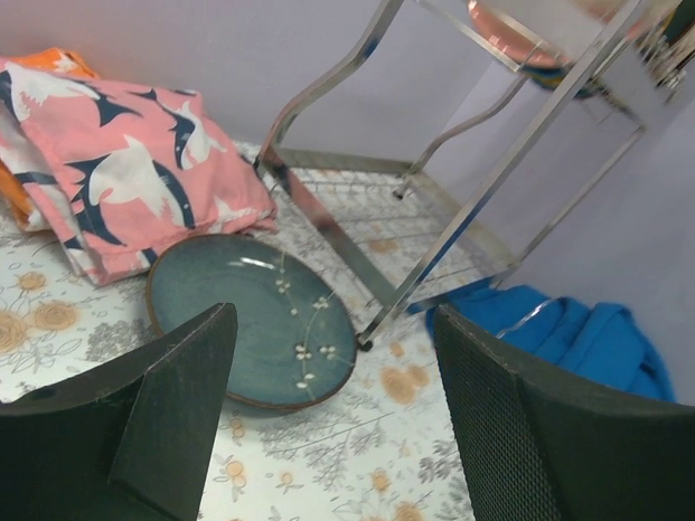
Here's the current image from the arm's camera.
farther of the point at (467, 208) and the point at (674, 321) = point at (674, 321)
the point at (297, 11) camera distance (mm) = 651
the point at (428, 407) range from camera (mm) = 482
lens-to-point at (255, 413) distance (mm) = 365
